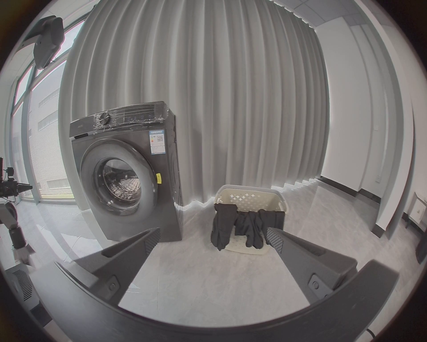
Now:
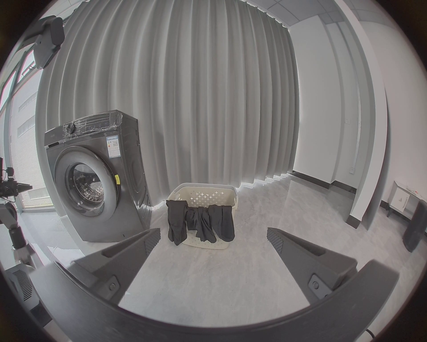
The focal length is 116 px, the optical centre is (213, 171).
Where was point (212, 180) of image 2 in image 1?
[246, 182]
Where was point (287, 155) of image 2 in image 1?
[316, 160]
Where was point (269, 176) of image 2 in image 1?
[298, 180]
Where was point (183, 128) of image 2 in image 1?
[221, 127]
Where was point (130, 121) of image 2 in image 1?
[170, 116]
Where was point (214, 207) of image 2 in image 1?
[265, 212]
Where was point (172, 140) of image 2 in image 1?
[209, 139]
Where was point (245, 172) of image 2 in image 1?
[277, 176]
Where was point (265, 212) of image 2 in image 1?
[299, 218]
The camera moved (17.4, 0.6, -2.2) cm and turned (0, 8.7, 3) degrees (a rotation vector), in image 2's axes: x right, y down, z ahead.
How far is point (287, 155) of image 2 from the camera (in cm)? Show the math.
Match in image 1: (316, 160)
Lens distortion: too large to triangulate
Depth by eye: about 171.6 cm
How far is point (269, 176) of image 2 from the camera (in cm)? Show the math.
Match in image 1: (298, 180)
Lens distortion: too large to triangulate
Depth by eye: about 164.4 cm
